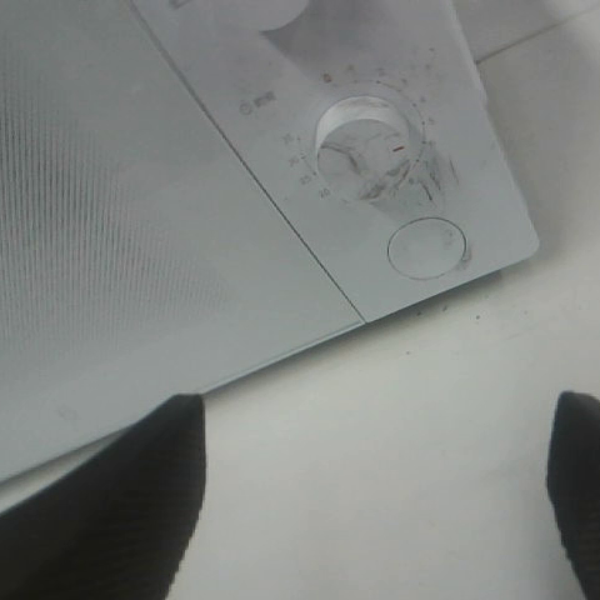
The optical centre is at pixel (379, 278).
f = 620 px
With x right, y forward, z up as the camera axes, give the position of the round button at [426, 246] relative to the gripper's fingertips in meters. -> (0.022, 0.162, 0.045)
